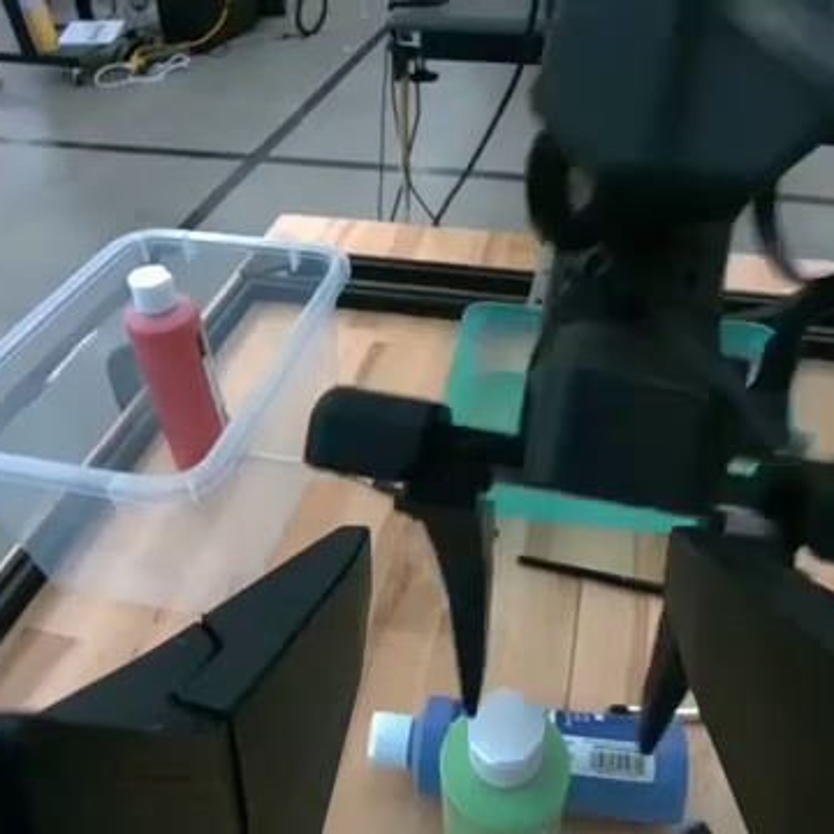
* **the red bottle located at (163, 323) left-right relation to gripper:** Left
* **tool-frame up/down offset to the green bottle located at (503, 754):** 5in down
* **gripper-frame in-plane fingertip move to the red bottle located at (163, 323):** 8in left, 2in down
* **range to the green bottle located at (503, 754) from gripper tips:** 7in
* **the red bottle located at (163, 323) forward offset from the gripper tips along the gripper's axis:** 15in
